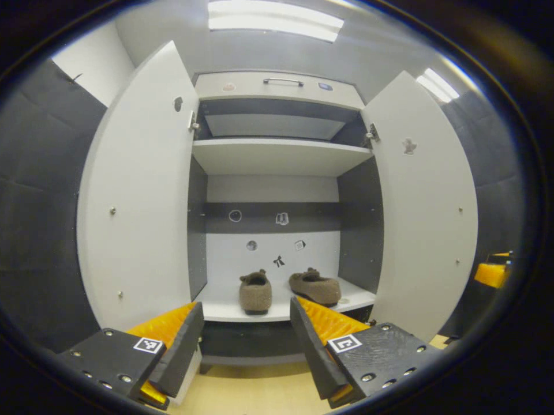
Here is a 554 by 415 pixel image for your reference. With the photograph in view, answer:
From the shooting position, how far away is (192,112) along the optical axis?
0.360 metres

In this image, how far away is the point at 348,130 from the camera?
1.921 ft

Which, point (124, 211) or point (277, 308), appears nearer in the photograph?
point (124, 211)

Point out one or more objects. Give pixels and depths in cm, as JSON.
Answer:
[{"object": "shoe cabinet", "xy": [276, 155], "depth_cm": 51.0}]

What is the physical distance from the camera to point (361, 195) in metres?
0.565

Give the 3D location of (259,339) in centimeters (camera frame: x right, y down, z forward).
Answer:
(-2.8, 50.3, 47.0)

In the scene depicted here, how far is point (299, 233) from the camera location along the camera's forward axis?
0.681 m

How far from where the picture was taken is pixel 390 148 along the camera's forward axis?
0.395 m

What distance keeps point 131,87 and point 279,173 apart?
22.88 inches

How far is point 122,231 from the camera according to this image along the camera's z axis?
0.448 ft

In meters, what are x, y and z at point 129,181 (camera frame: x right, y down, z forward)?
(-0.158, -0.034, 0.152)

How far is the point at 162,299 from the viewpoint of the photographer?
205mm

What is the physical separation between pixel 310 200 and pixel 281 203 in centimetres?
11.7

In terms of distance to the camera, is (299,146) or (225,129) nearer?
(299,146)

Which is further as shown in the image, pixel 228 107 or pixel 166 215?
pixel 228 107

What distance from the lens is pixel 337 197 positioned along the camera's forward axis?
2.380 ft

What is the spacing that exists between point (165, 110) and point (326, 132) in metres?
0.605

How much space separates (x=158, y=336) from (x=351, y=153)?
22.78 inches
